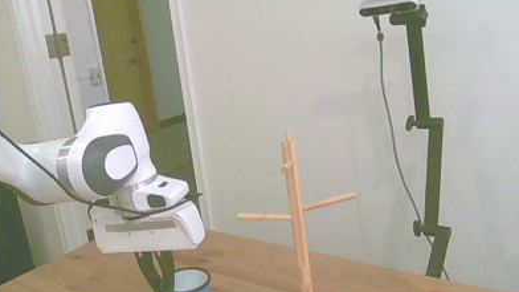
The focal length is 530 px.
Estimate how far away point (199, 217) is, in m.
0.847
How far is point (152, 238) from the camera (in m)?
0.860
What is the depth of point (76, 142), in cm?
74.1
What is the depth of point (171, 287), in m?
0.895
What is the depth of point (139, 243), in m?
0.874
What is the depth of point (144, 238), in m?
0.866
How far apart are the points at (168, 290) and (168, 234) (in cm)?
11.2
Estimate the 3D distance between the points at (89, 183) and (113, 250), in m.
0.217
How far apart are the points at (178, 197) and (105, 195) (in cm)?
12.1
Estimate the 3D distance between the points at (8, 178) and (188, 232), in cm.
27.7
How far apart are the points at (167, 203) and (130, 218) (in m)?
0.079
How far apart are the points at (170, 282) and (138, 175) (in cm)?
20.0
